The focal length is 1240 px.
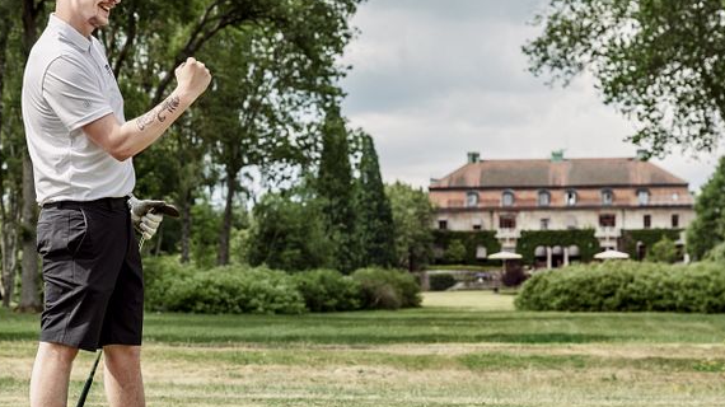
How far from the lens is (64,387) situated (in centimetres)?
466

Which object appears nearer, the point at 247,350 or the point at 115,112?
the point at 115,112

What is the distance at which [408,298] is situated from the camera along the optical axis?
48.0 metres

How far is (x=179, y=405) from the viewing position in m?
10.5

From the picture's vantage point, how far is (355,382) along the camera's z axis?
1514cm

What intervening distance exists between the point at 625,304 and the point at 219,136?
680 inches

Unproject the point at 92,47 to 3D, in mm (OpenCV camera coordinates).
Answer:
(-1057, -609, 4831)

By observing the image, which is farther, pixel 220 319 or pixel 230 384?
pixel 220 319

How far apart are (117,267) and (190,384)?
9291 mm

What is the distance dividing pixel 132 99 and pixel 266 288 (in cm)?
682

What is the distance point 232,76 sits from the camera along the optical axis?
4756 cm

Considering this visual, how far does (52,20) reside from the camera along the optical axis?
4.80 meters

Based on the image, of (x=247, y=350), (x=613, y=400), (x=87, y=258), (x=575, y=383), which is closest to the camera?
(x=87, y=258)

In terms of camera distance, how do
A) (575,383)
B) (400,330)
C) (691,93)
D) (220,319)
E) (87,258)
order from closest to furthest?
(87,258), (575,383), (400,330), (220,319), (691,93)

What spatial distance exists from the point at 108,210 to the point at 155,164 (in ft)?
128

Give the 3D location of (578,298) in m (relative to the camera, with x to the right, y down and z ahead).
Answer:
(7.06, 3.10, 40.47)

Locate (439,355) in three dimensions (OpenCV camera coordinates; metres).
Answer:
(1.12, 2.22, 18.08)

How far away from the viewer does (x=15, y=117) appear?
136 ft

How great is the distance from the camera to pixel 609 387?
49.8 feet

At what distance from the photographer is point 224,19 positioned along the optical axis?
36.3 metres

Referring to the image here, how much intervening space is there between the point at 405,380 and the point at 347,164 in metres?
41.8

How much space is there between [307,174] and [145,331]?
96.7 feet

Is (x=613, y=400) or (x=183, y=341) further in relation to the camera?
(x=183, y=341)
